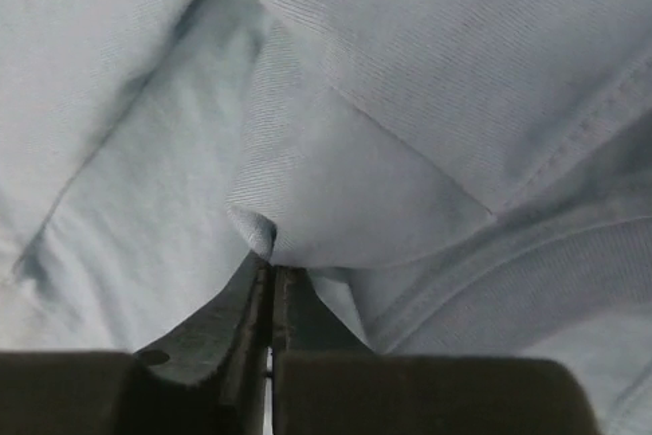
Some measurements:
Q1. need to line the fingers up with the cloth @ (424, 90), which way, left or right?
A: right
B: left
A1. A

